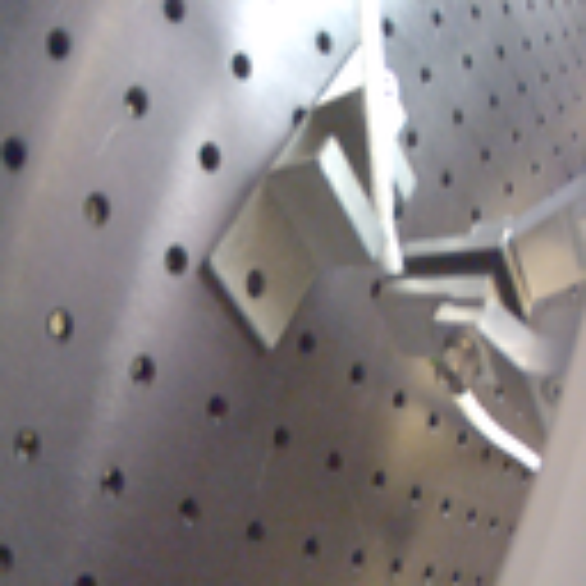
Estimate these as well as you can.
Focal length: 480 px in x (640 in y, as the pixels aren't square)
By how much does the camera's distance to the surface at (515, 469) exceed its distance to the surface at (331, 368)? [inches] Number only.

3.2

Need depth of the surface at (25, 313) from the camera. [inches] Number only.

4.2

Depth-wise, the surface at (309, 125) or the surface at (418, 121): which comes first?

surface at (309, 125)

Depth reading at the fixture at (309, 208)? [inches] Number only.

5.5

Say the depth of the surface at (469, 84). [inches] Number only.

8.3

